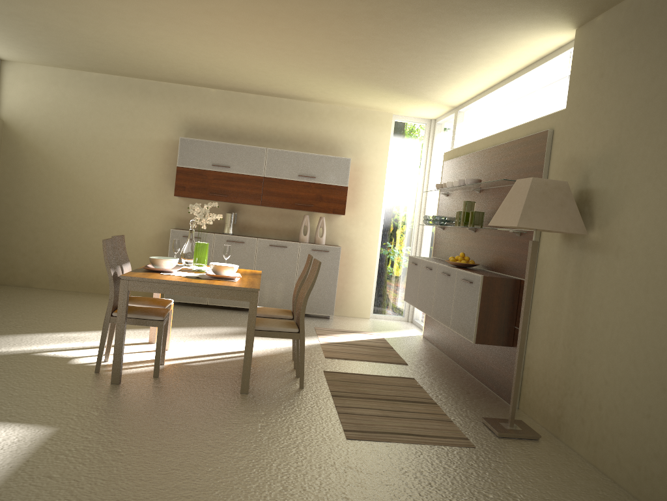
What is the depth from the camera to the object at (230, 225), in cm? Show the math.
Edge pixels: (231, 212), (228, 234)
Physical size across the line of sight ≈ 29.9 cm
Size in pixels = √((231 - 228)² + (234 - 212)²) = 22 px
Focal length ≈ 580 px
Distance = focal length · physical size / size in pixels = 580 · 29.9 / 22 = 788.3 cm
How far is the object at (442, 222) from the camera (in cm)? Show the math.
Edge pixels: (431, 223), (455, 222)
Physical size across the line of sight ≈ 26.6 cm
Size in pixels = √((455 - 431)² + (223 - 222)²) = 24 px
Distance = focal length · physical size / size in pixels = 580 · 26.6 / 24 = 642.8 cm
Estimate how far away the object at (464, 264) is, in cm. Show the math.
Edge pixels: (445, 261), (479, 265)
Physical size across the line of sight ≈ 34.1 cm
Size in pixels = √((479 - 445)² + (265 - 261)²) = 34 px
Distance = focal length · physical size / size in pixels = 580 · 34.1 / 34 = 581.7 cm
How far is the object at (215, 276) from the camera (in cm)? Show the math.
Edge pixels: (205, 272), (241, 277)
Physical size across the line of sight ≈ 29.2 cm
Size in pixels = √((241 - 205)² + (277 - 272)²) = 36 px
Distance = focal length · physical size / size in pixels = 580 · 29.2 / 36 = 470.4 cm
